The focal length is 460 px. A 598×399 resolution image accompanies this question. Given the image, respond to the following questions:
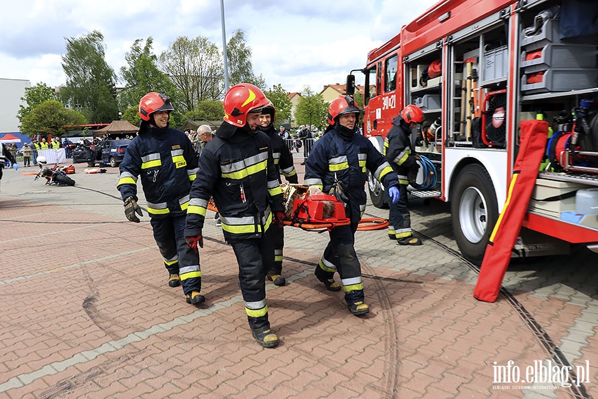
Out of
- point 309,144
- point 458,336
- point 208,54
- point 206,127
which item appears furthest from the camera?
point 208,54

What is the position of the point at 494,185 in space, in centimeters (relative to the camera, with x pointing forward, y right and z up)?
(495, 211, 15)

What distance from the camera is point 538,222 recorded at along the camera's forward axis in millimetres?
4305

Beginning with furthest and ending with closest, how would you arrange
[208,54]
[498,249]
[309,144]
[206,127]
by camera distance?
[208,54] → [309,144] → [206,127] → [498,249]

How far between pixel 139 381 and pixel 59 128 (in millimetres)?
48146

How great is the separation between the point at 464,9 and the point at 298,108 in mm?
64462

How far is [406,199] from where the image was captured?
6.78 metres

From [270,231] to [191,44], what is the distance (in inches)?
1743

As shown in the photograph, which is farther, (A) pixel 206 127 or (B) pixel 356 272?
(A) pixel 206 127

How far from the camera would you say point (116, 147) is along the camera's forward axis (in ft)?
79.9

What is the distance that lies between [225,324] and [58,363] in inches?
52.6

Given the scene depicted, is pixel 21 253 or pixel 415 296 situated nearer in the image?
pixel 415 296

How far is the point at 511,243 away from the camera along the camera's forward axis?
14.3 feet

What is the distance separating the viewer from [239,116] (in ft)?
11.8

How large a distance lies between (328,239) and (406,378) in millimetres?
4087

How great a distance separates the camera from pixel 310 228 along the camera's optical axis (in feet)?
13.2

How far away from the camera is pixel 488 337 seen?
3.66 m

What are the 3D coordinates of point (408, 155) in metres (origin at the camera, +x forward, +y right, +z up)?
(6.55, 1.56, 0.63)

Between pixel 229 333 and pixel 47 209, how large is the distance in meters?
9.53

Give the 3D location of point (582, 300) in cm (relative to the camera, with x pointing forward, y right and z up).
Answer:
(431, 266, -95)

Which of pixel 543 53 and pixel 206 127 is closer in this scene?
pixel 543 53

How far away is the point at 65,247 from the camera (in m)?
7.26

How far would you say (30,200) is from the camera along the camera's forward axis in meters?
13.3
